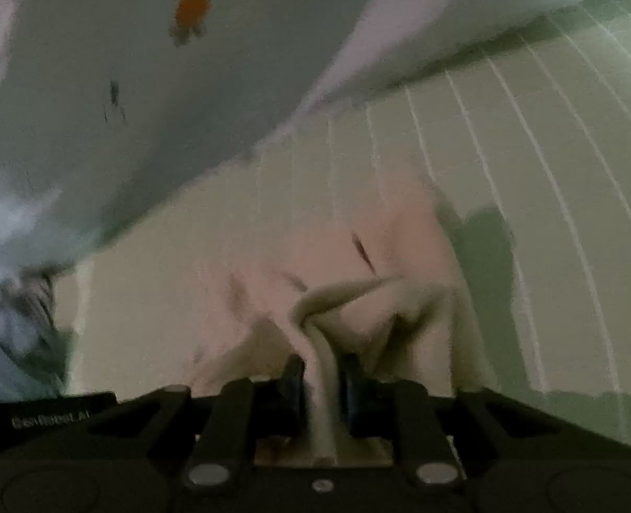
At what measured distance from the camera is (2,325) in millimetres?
410

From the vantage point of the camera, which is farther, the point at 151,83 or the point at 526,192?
the point at 151,83

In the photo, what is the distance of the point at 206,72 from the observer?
0.31 m

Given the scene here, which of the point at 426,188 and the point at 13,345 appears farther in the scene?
the point at 13,345

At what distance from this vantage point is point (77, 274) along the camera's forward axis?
1.830 feet

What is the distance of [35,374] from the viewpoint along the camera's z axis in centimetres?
39.7

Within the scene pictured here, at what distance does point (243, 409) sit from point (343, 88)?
0.30m

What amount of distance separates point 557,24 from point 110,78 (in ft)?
1.29

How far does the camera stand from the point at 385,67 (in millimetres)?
294

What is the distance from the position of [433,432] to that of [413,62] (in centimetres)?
30.0

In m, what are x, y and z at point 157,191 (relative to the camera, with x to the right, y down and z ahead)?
(-0.188, -0.077, 0.434)

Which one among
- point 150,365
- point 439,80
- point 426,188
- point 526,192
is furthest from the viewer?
point 150,365

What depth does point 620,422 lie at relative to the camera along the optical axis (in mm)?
133

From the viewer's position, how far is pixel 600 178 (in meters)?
0.19

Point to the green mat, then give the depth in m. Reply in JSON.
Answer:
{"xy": [606, 139], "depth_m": 0.193}

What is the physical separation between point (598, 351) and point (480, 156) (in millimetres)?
148

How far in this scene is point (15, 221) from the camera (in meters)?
0.41

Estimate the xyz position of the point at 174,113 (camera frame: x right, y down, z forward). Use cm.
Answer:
(-13.4, -13.6, 33.8)
